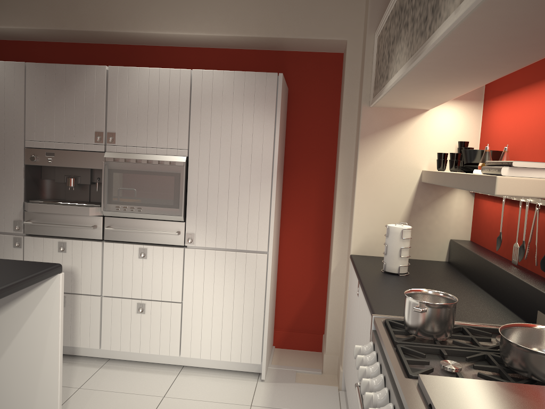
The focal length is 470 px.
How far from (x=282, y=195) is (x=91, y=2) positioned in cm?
217

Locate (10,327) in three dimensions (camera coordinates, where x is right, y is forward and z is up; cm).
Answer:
(-145, 261, -69)

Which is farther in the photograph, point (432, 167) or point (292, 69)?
point (292, 69)

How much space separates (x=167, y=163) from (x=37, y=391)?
64.7 inches

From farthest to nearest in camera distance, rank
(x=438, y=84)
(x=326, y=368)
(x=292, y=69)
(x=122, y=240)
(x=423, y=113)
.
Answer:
1. (x=292, y=69)
2. (x=326, y=368)
3. (x=122, y=240)
4. (x=423, y=113)
5. (x=438, y=84)

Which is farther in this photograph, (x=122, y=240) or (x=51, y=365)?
(x=122, y=240)

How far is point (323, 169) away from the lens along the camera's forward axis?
4080 millimetres

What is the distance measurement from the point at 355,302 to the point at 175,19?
2502 mm

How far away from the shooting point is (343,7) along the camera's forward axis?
3.54 m

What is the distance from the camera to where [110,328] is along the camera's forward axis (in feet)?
11.8

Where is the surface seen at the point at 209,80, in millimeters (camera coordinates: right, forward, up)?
(-446, 3369, 863)

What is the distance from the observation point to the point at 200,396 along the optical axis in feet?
10.7

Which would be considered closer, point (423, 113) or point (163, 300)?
point (423, 113)

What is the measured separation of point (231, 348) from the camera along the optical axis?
3.52 m

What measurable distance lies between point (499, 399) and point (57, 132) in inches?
130

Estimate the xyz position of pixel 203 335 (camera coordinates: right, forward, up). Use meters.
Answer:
(-0.52, 3.53, -1.00)

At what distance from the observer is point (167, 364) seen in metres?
3.74

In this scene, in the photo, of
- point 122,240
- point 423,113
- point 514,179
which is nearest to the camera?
point 514,179

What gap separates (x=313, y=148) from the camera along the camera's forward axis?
13.4 feet

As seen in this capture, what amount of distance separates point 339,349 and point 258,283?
0.91 metres

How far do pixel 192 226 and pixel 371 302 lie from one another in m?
1.65

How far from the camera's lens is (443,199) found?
3.33 m

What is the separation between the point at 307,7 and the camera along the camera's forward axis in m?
3.56
